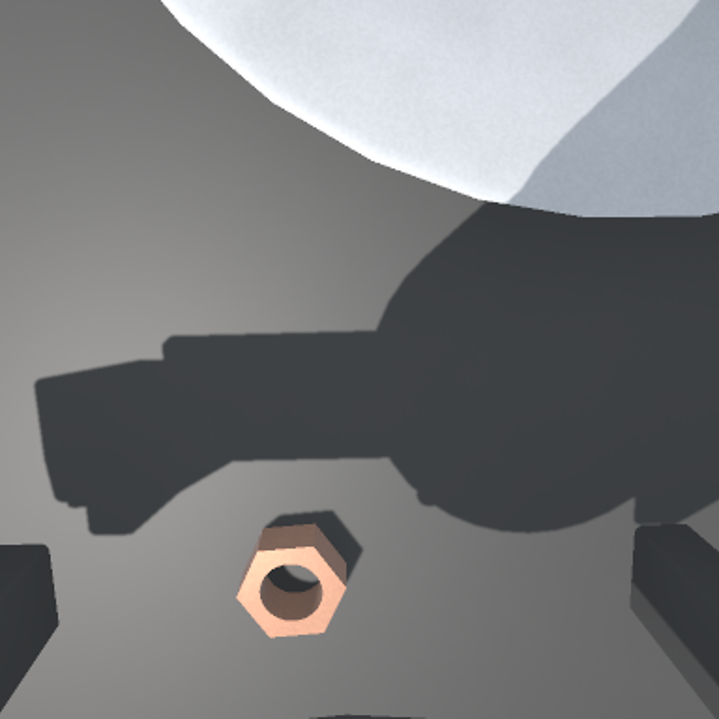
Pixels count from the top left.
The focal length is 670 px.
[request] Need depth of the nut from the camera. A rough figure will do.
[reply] about 14 centimeters
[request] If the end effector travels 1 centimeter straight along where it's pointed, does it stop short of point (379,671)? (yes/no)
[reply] yes
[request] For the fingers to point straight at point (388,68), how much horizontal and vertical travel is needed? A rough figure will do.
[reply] right by 1 centimeter / up by 9 centimeters
